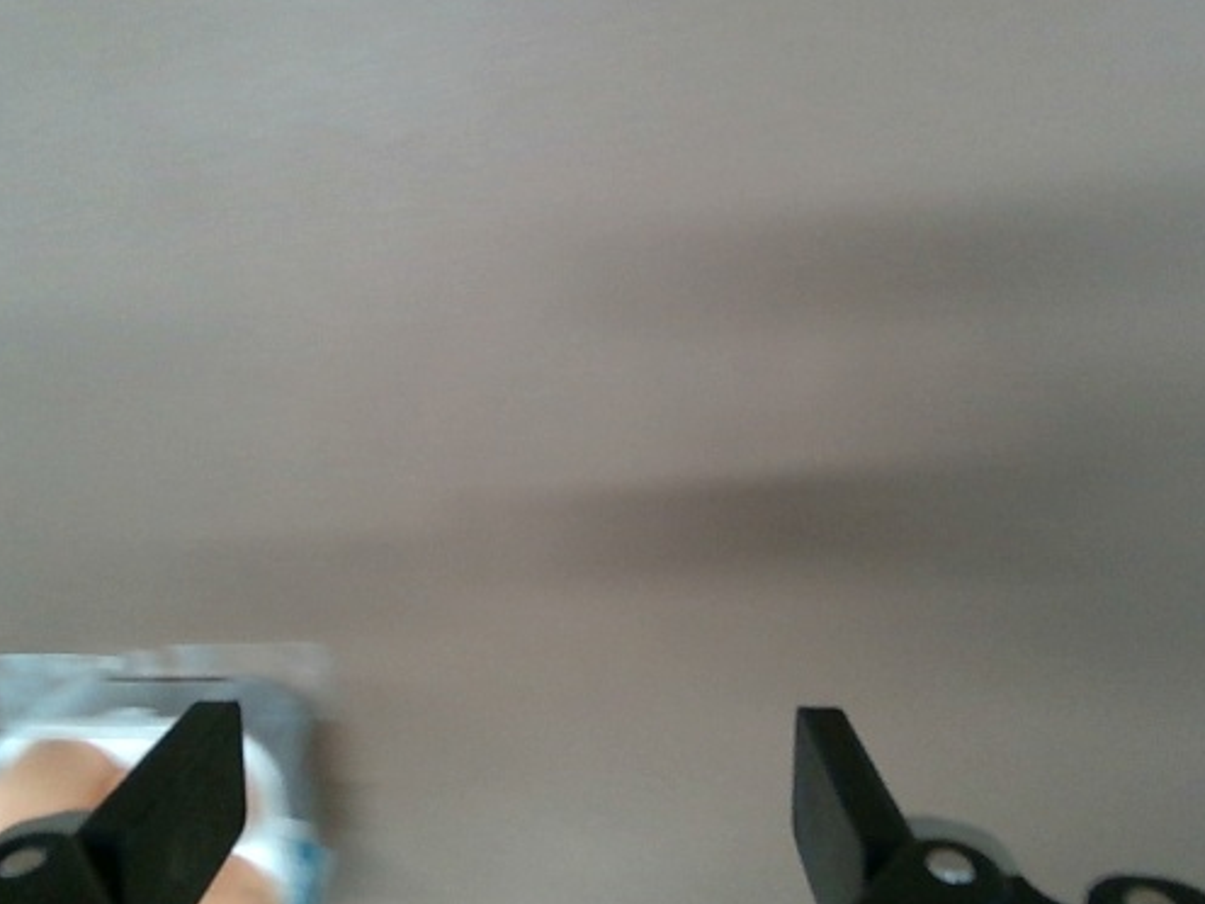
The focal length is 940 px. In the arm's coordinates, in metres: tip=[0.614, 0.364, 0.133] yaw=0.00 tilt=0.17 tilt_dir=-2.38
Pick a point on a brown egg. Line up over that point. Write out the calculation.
Brown egg: at (57, 776)
Going straight down, the gripper lands at: (602, 476)
Error right in the picture ≈ -0.173 m
Error up in the picture ≈ -0.094 m
Picture right, in the arm's axes = (cos(yaw), sin(yaw)) = (cos(0.00), sin(0.00)) = (1.000, 0.000)
Picture up, in the arm's axes = (-sin(yaw), cos(yaw)) = (0.000, 1.000)
Move = error right × picture right + error up × picture up = -0.173 × (1.000, 0.000) + (-0.094) × (0.000, 1.000) = (-0.173, -0.094) m
Target = tip + move = (0.614, 0.364) + (-0.173, -0.094) = (0.441, 0.270) m
Distance to move = √((-0.173)² + (-0.094)²) = 0.197 m
Lined up already (within 0.02 m)? 0.197 ≥ 0.02, so no
